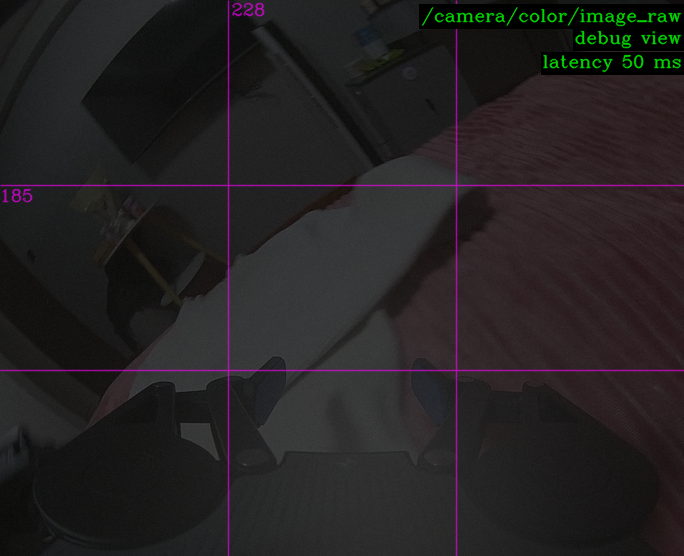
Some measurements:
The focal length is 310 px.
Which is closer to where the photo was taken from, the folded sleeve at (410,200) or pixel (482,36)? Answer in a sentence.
Of the folded sleeve at (410,200) and pixel (482,36), nearest the camera position is the folded sleeve at (410,200).

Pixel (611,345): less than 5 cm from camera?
No

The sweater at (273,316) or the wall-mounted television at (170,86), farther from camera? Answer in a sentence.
Of the pair the sweater at (273,316) and the wall-mounted television at (170,86), the one farther out is the wall-mounted television.

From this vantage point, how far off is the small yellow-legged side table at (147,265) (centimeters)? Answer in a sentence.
In this image, the depth of the small yellow-legged side table at (147,265) is roughly 137.2 cm.

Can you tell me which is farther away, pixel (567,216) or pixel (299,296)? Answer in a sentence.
Of pixel (567,216) and pixel (299,296), the one with the larger depth is pixel (299,296).

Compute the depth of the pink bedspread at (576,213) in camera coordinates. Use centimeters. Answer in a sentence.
From where the picture was taken, the pink bedspread at (576,213) is about 15.9 cm away.

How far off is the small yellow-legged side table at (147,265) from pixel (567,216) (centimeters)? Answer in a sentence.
A straight line from pixel (567,216) to the small yellow-legged side table at (147,265) would be 165.7 cm long.

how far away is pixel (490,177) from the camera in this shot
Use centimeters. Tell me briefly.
In camera coordinates, pixel (490,177) has a depth of 23.4 cm.

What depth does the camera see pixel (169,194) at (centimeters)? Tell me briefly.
The camera is separated from pixel (169,194) by 156.5 cm.

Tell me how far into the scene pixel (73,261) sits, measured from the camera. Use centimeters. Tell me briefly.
The camera's distance to pixel (73,261) comes out to 167.1 cm.

